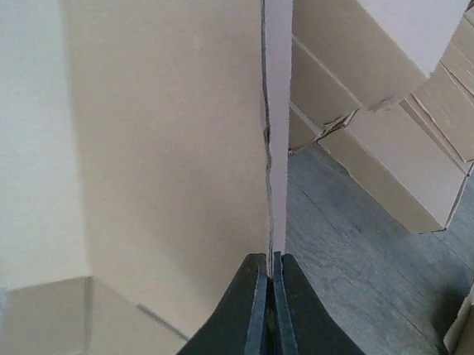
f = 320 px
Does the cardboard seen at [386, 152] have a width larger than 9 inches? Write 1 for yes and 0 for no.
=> 0
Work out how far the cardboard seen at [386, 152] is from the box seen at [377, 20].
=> 0.191 meters
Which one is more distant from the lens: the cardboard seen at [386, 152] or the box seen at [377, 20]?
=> The cardboard
